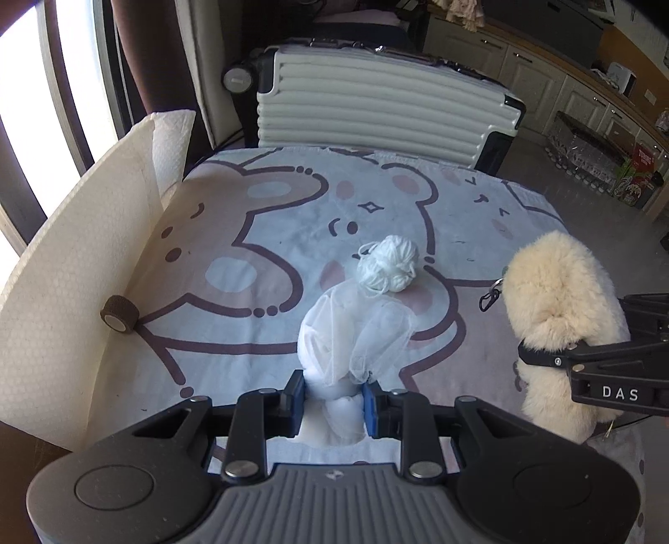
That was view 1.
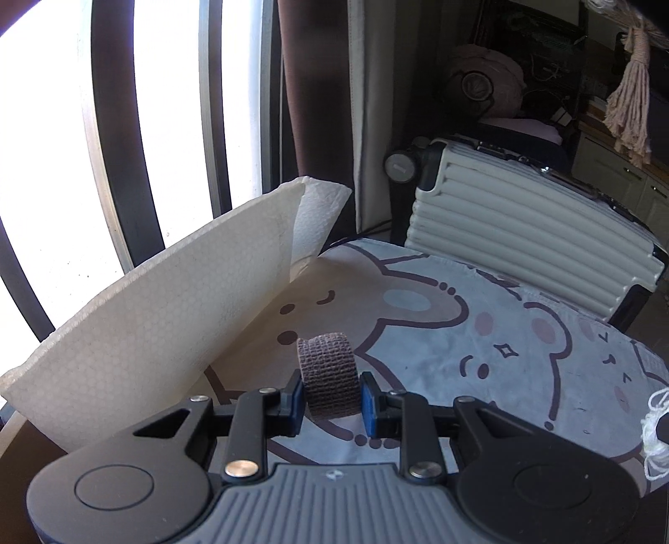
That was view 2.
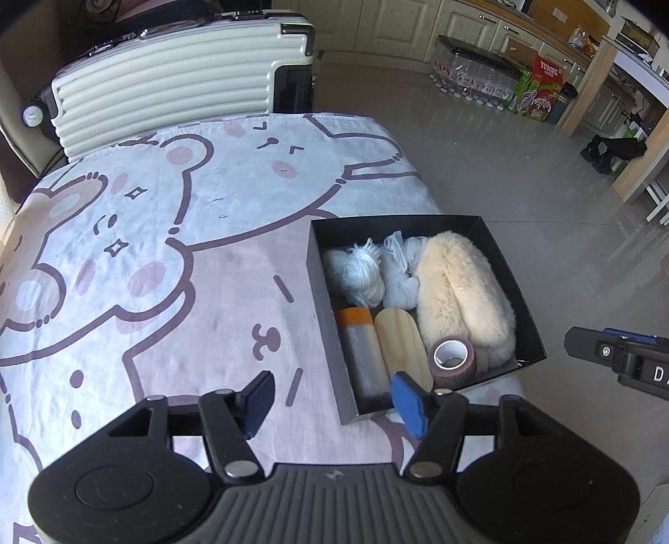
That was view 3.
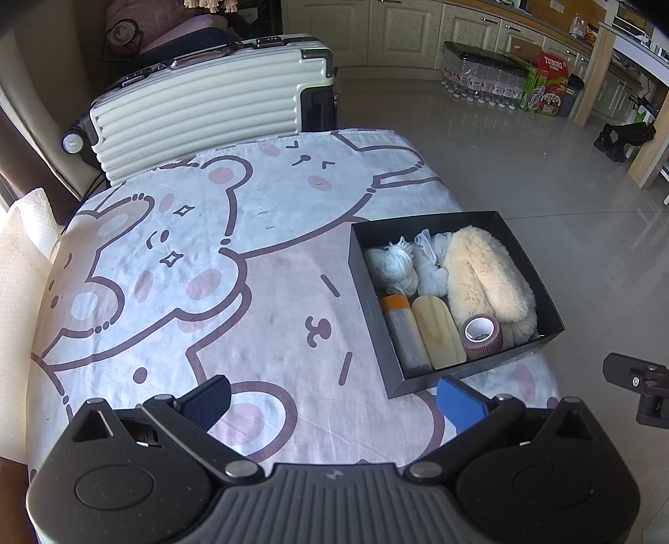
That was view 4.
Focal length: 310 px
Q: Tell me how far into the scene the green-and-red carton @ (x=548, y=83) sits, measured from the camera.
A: Roughly 98.8cm
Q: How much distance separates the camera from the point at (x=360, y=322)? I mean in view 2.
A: Roughly 39.8cm
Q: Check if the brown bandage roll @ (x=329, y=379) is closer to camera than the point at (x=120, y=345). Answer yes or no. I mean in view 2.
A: Yes
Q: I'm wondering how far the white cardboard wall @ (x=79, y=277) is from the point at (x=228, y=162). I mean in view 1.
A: Roughly 33.4cm
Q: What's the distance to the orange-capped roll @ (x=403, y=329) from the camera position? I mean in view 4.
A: Roughly 30.0cm
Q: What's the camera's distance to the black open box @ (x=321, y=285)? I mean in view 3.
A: Roughly 26.8cm
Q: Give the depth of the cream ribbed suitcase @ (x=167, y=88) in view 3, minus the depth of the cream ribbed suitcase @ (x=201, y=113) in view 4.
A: -8.6cm
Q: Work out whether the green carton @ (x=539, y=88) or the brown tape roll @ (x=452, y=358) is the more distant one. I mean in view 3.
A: The green carton
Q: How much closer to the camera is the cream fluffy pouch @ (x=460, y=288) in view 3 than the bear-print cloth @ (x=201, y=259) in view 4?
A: 12.5cm
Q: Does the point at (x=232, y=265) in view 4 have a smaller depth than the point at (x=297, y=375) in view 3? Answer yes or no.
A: No
